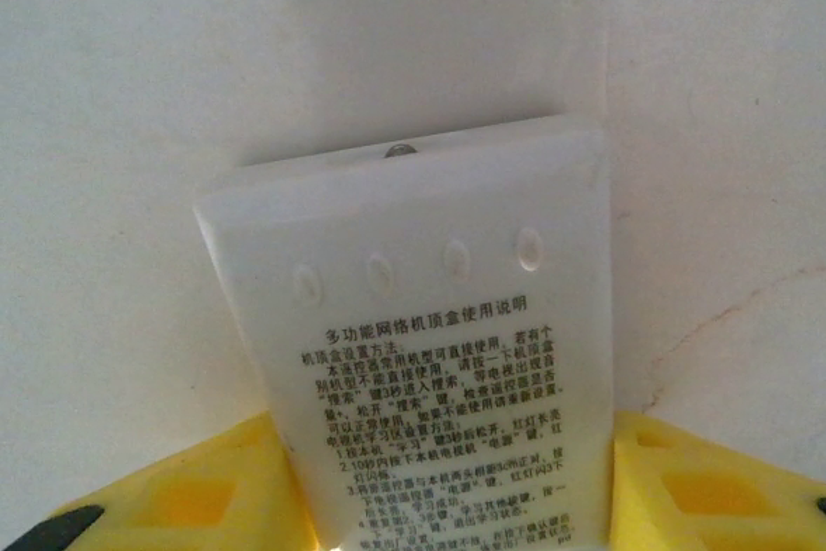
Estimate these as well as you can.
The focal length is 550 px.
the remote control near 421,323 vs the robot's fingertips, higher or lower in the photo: higher
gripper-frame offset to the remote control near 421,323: 0.00m left; 0.03m up; 0.01m back
